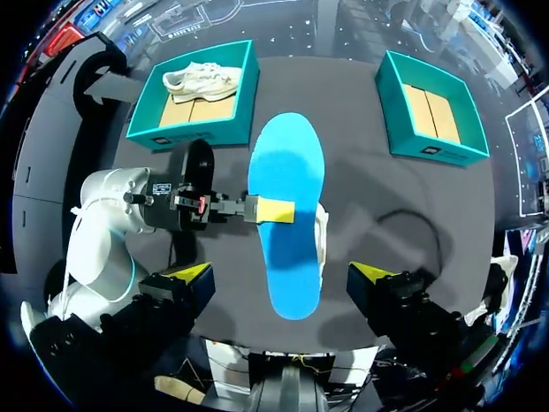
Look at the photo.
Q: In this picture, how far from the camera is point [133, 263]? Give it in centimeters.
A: 23.6 cm.
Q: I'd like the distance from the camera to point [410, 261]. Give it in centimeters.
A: 42.2 cm.
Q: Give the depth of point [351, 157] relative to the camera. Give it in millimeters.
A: 463 mm.
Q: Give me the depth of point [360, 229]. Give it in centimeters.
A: 44.9 cm.
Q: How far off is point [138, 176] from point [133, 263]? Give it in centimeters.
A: 15.2 cm.
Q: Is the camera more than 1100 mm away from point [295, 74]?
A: No.
